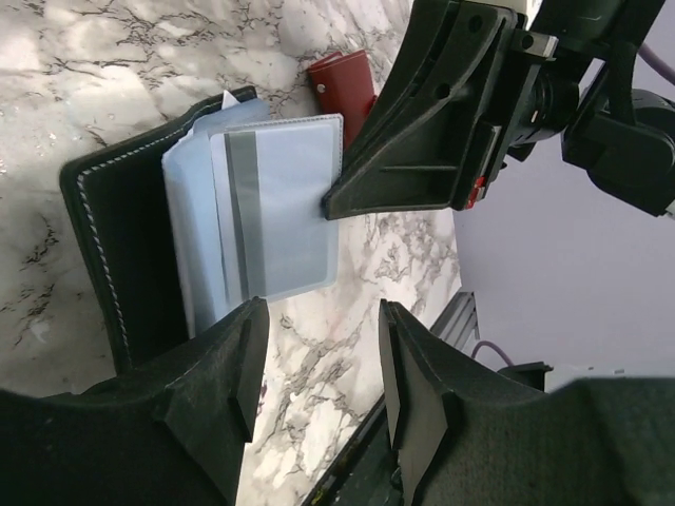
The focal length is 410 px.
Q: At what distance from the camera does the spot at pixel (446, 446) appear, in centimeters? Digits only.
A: 6.1
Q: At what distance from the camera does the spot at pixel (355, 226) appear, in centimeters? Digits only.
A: 37.6
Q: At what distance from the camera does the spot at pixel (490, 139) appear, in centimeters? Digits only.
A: 21.4
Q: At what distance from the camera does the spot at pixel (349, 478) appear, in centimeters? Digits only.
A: 34.1
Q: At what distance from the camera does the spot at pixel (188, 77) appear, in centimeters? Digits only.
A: 21.5
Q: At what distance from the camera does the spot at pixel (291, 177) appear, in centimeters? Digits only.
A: 18.6
